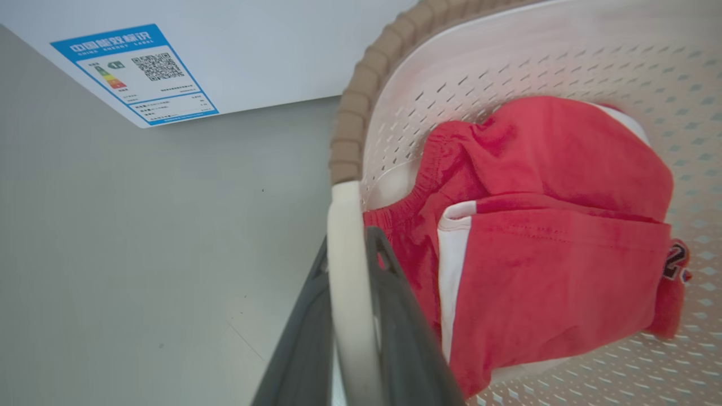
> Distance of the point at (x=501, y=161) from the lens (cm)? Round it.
17 cm
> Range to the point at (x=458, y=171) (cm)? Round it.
18 cm
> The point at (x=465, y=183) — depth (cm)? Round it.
18 cm
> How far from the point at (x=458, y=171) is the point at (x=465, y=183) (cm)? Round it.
1 cm
